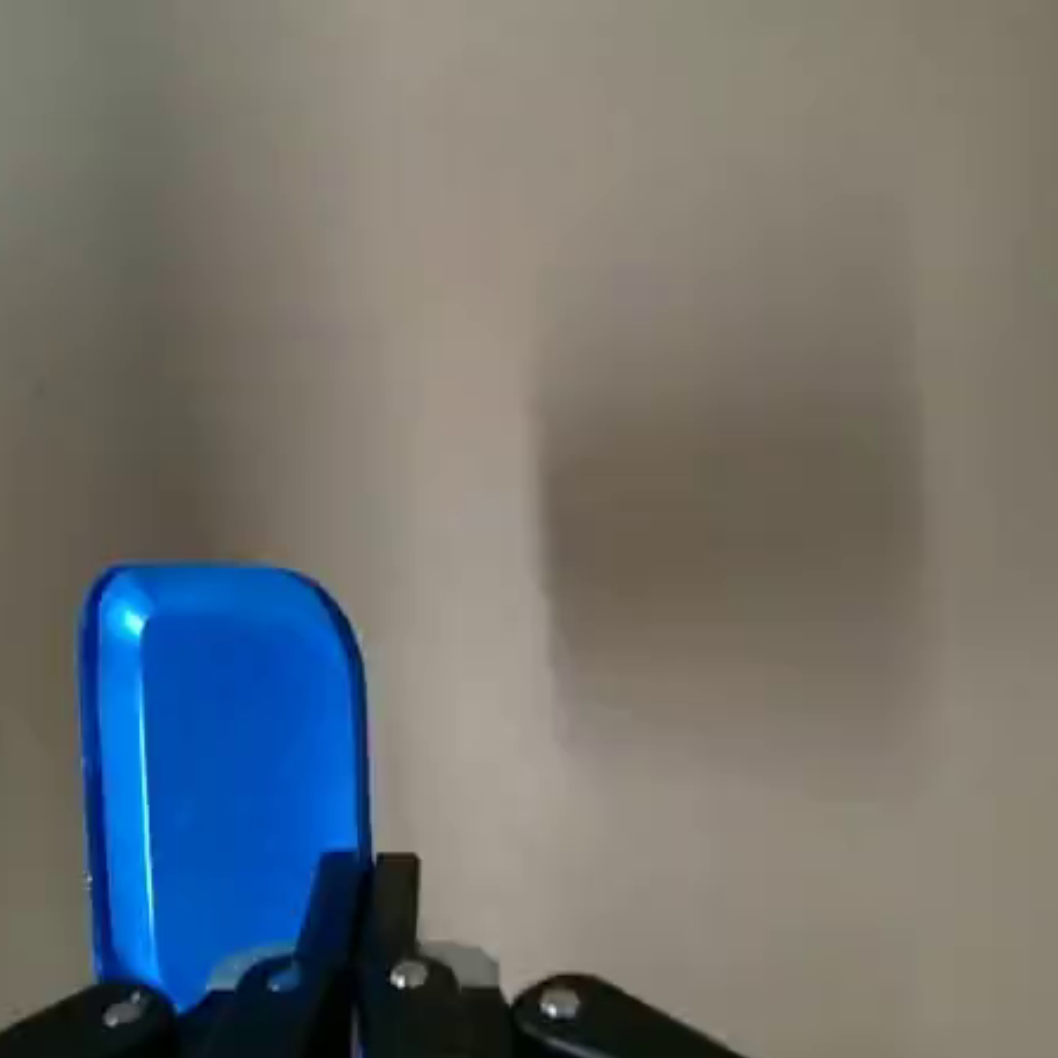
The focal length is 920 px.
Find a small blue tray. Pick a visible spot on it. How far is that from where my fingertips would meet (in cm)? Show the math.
Where the fingertips would meet: pixel (376, 893), depth: about 15.6 cm
Small blue tray: pixel (221, 668), depth: about 16.7 cm
Forward = object depth - fingertip depth = 16.7 - 15.6 = 1.1 cm
Right of the fingertips: about -2.9 cm
Down from the fingertips: about -3.7 cm
Total distance = sqrt(forward^2 + right^2 + down^2) = sqrt(1.1^2 + (-2.9)^2 + (-3.7)^2) = 4.8 cm
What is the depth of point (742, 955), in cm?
27.0
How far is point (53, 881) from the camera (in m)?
0.422
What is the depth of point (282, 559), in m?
0.332
